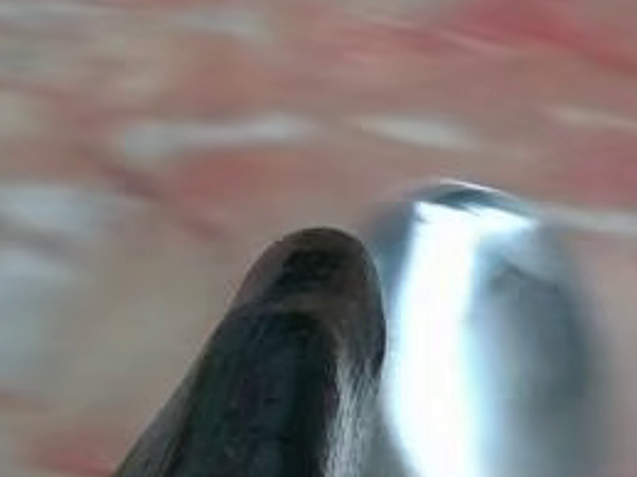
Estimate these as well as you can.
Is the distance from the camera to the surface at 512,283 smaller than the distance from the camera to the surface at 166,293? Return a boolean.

True

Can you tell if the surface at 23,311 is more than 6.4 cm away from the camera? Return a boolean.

True

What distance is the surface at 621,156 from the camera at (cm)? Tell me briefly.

16.2 cm or so.

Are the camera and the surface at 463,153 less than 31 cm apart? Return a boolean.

True

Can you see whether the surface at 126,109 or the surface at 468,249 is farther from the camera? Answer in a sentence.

That would be the surface at 126,109.

